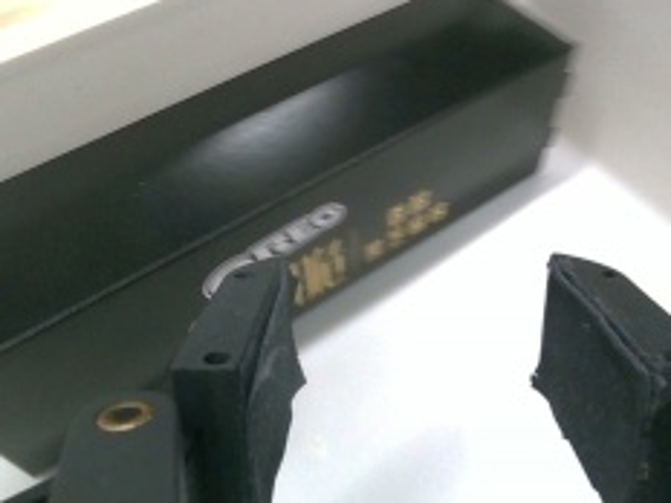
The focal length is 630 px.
From the lens, pixel (x=481, y=33) is about 7.3 in away.
Between pixel (x=4, y=365) and pixel (x=325, y=377), the one lying at greater depth is pixel (x=325, y=377).
Depth comparison of pixel (x=102, y=99) and pixel (x=125, y=478): the farther is pixel (x=102, y=99).
The scene depth at pixel (x=542, y=198) is 8.5 in.
The scene depth at pixel (x=99, y=76) is 6.4 in.
